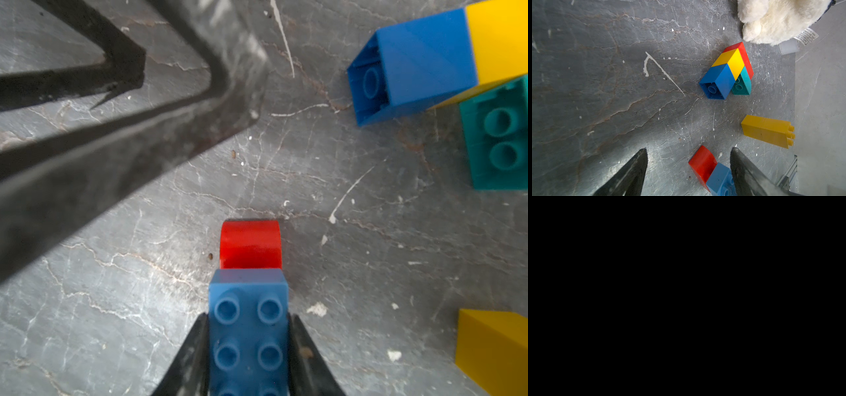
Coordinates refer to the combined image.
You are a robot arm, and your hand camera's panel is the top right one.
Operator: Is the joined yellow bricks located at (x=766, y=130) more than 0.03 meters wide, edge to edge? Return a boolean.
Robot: true
